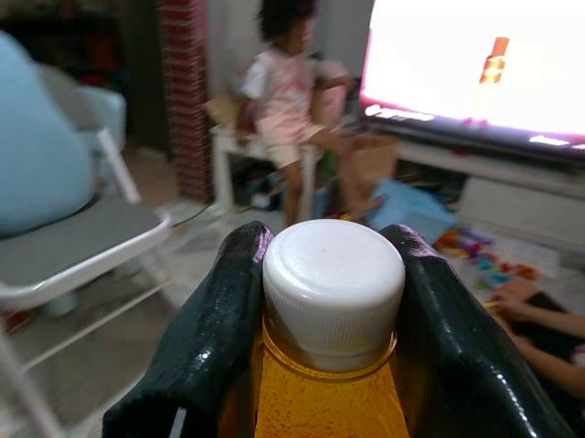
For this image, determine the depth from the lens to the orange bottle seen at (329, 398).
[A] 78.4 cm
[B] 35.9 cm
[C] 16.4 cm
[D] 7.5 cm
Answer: [D] 7.5 cm
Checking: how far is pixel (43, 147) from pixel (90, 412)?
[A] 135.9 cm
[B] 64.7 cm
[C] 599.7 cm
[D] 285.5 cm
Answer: [B] 64.7 cm
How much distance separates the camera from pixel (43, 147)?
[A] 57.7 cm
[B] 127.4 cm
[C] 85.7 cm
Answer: [C] 85.7 cm
